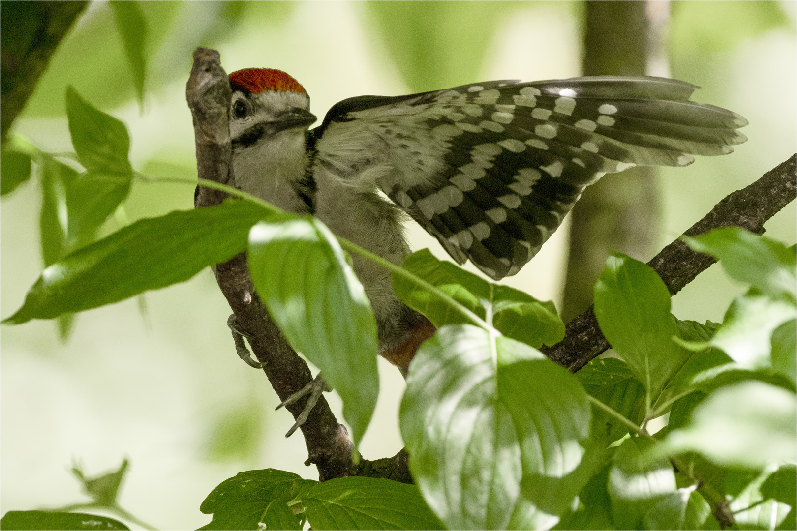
Prompt: Say the depth of the tree branch at (236, 274).
Options: 20.2 cm | 34.2 cm
Response: 34.2 cm

